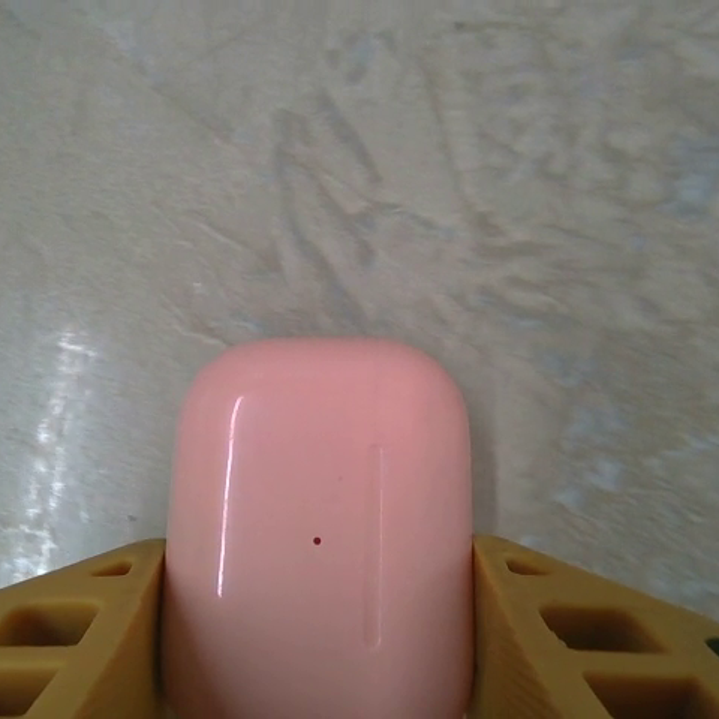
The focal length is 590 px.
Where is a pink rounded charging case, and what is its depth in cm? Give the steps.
Position in the image: (316, 590)
Endpoints: (168, 529), (471, 529)
Span in the image = 471 - 168 = 303 px
True span ≈ 4.3 cm
Depth = focal length × true span / span in the image = 590 × 4.3 / 303 = 8.4 cm
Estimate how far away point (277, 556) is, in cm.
7.8
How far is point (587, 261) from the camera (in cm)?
11.9
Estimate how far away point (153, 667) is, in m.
0.081
